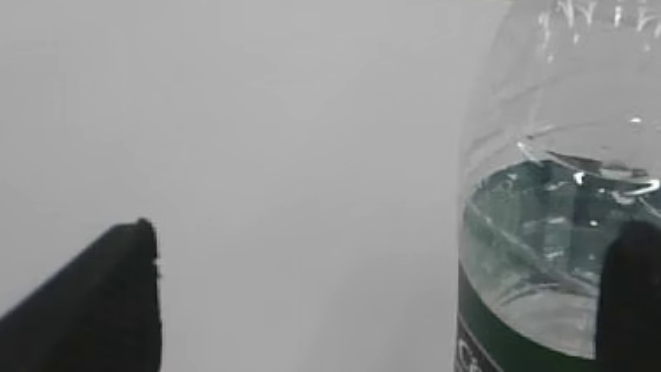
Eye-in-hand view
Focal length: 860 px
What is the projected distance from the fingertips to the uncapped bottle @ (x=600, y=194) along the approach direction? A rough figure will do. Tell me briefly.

4 centimetres.

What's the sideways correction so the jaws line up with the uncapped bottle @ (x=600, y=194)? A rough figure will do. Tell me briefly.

Probably 4 centimetres to the right.

